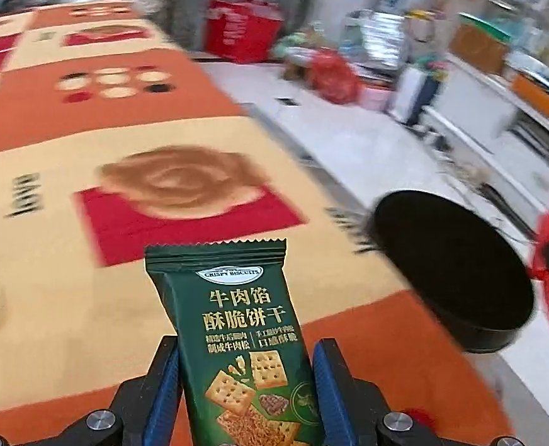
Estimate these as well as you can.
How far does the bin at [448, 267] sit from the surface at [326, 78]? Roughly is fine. 1642mm
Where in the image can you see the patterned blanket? [52, 198]
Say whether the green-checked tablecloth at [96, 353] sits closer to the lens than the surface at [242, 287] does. not in this picture
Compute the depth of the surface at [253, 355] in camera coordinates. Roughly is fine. 110mm
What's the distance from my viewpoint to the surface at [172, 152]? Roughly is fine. 349mm
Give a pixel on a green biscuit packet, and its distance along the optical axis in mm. [247, 368], 106mm
